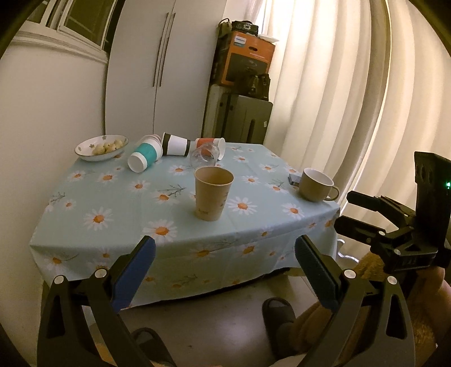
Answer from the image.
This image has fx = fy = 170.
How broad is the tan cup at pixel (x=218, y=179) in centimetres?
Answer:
5.5
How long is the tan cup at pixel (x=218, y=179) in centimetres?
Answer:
10.3
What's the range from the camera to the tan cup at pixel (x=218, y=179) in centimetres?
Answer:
33.4
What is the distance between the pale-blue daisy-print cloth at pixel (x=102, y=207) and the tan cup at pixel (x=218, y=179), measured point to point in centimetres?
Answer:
25.1
